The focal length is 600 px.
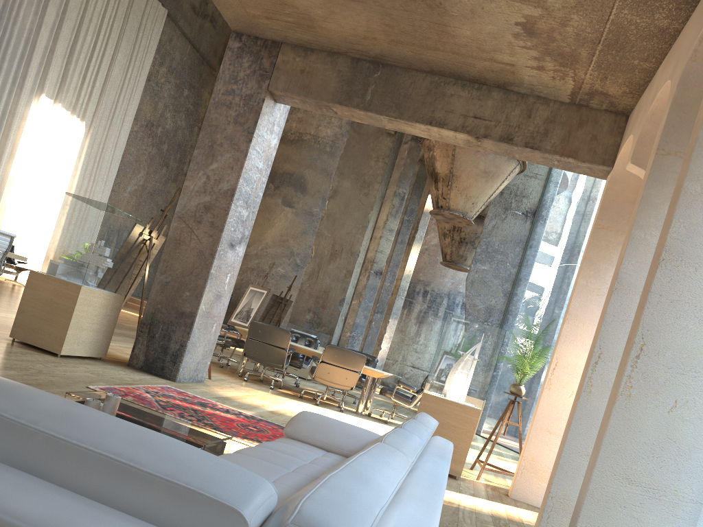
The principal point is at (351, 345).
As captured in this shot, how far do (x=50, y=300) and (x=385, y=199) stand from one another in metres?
8.09

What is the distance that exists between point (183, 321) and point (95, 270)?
21.5 metres

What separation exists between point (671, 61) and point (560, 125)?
153 cm

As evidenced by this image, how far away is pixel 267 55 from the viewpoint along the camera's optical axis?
21.4 ft

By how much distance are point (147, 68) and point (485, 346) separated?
46.4 m

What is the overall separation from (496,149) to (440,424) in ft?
9.42

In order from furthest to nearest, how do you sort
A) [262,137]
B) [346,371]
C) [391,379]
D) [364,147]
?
[391,379], [364,147], [346,371], [262,137]

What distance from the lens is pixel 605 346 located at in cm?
394

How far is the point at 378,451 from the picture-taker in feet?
4.91

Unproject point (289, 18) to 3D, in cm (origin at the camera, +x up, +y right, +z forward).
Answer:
(323, -61, 595)

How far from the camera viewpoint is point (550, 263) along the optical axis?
44147 mm

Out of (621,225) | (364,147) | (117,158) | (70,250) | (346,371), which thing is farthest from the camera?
(70,250)

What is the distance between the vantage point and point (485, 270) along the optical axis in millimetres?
12322

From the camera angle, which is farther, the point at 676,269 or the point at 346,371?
the point at 346,371

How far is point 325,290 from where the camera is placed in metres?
13.4

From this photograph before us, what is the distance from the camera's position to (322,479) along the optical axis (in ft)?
3.42

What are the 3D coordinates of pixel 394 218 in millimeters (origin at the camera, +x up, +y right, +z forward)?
(2611, 885, 12448)

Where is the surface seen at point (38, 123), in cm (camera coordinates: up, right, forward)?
(531, -748, 1443)

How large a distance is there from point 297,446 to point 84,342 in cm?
382

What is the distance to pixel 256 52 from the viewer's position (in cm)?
656

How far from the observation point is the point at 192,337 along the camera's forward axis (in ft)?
21.5

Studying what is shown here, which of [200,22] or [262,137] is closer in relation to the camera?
[262,137]

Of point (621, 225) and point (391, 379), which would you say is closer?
point (621, 225)
